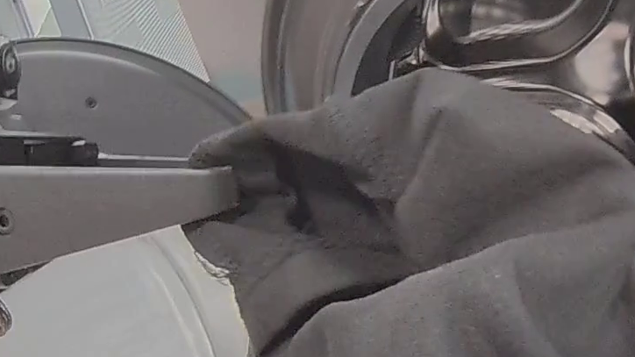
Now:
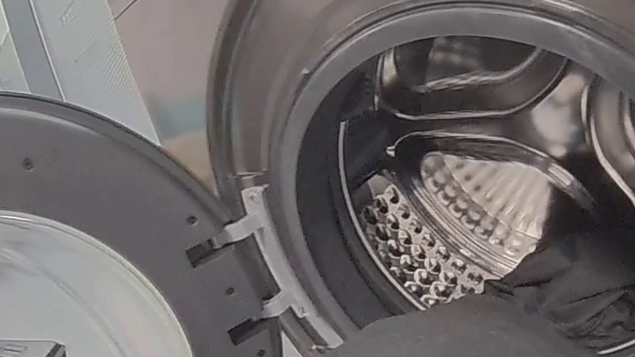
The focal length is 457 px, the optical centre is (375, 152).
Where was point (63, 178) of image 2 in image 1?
[125, 115]
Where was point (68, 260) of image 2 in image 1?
hidden
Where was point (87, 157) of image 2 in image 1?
[148, 94]
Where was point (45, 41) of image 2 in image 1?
[86, 17]
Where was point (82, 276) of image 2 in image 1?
hidden
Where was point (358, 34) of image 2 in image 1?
out of view
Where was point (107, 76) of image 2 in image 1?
[149, 48]
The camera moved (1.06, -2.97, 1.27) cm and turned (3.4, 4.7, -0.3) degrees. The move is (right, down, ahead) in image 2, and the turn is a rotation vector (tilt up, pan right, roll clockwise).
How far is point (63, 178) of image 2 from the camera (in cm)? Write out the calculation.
In image 1: (125, 115)
Lens distortion: too large to triangulate
Depth: about 28.8 cm
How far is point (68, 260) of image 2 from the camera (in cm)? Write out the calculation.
In image 1: hidden, so can't triangulate
Depth: about 28.9 cm
